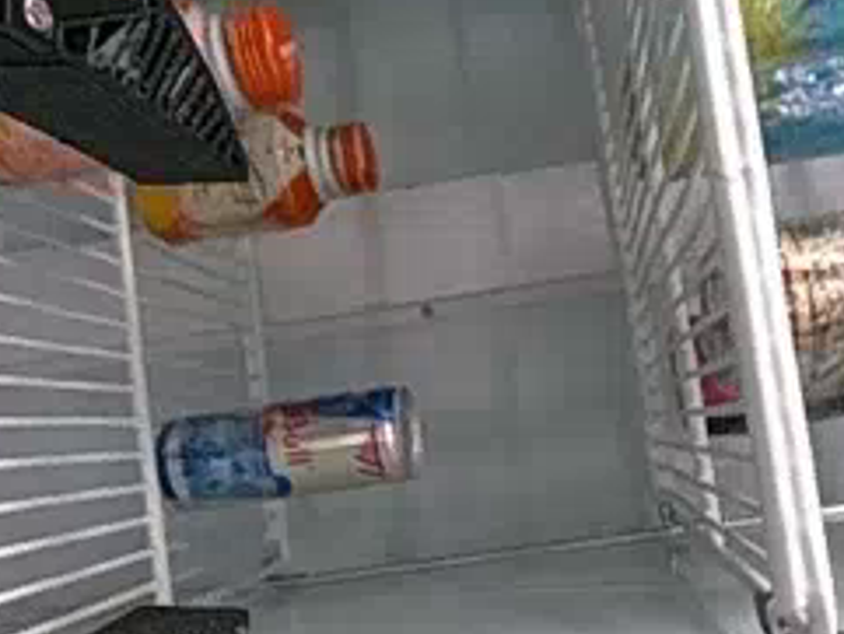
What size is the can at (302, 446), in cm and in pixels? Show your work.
True span ≈ 13.4 cm
Edges: (160, 469), (412, 429)
Apparent span = √((412 - 160)² + (469 - 429)²) = 255 px
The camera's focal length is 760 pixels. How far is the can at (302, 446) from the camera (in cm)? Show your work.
Depth = focal length · true span / apparent span = 760 · 13.4 / 255 = 39.9 cm
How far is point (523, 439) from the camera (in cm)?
54.9
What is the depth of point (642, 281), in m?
0.52
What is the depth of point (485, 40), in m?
0.57
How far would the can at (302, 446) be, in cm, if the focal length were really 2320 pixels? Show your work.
Depth = focal length · true span / apparent span = 2320 · 13.4 / 255 = 121.9 cm
